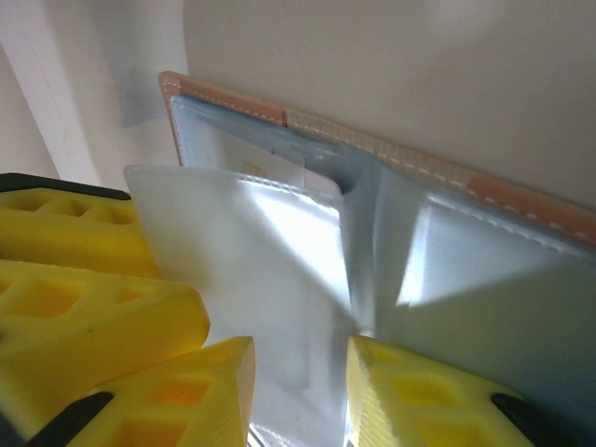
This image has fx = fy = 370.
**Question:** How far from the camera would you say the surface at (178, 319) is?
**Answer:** about 0.078m

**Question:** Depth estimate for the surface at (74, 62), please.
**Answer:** about 0.220m

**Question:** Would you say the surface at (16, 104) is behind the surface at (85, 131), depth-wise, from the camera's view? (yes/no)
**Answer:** yes

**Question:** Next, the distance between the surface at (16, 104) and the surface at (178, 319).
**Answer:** about 0.556m

